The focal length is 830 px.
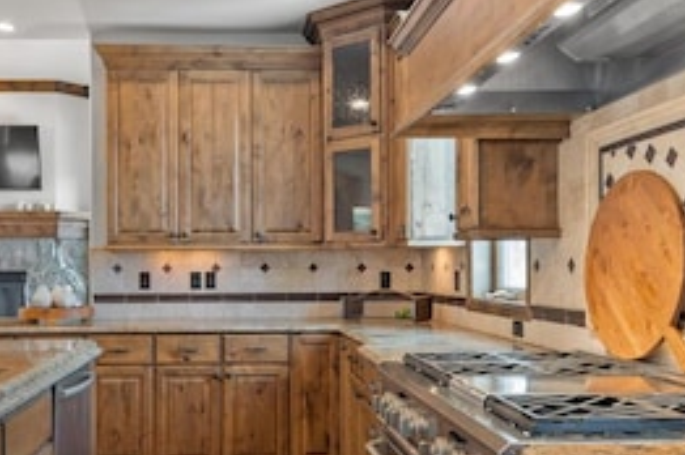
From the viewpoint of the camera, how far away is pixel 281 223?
484 centimetres

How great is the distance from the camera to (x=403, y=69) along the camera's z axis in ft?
9.95

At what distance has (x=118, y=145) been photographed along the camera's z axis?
4.74 meters

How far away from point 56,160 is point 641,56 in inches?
273

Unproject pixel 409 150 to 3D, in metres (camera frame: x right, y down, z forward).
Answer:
(0.34, -0.41, 4.53)

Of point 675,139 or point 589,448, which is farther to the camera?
point 675,139

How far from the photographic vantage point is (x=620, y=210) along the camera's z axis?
8.71 feet

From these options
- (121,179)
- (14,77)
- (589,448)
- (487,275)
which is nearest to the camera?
(589,448)

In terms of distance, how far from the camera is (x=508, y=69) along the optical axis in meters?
2.53

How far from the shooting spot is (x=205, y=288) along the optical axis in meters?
5.10

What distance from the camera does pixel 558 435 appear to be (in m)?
1.60

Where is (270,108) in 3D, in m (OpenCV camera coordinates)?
(-0.43, -0.69, 4.85)

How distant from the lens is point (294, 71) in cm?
487

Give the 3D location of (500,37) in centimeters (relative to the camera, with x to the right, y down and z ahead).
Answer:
(34, -41, 190)

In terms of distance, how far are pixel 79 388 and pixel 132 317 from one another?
7.28ft

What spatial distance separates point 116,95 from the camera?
4.76 meters

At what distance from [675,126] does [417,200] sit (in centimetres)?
209

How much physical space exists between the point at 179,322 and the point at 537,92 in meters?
2.64

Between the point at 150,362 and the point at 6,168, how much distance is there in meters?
4.77

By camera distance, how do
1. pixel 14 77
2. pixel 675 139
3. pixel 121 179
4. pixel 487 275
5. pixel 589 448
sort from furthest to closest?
pixel 14 77 > pixel 121 179 > pixel 487 275 > pixel 675 139 > pixel 589 448

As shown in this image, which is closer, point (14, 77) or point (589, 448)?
point (589, 448)

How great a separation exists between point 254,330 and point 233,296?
0.74 metres

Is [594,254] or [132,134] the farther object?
[132,134]
